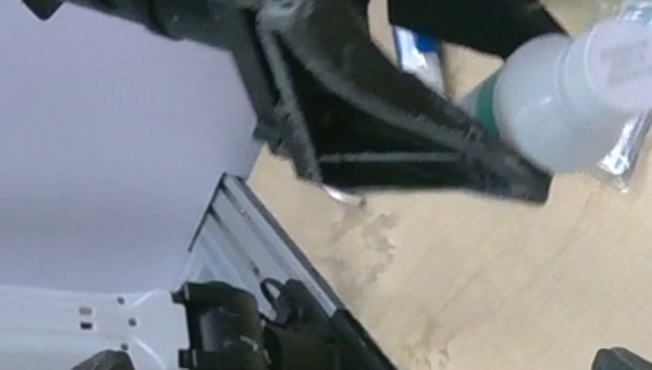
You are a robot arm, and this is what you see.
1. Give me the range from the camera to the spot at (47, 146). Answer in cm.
Maybe 75.0 centimetres.
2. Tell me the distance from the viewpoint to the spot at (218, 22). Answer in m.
Approximately 0.225 metres.
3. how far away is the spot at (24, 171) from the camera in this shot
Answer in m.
That's 0.751 metres.
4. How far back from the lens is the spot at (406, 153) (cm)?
Close to 25.8 centimetres.
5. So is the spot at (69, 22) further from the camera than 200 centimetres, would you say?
nope
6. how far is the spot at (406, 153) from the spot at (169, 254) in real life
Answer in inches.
25.3 inches or so.
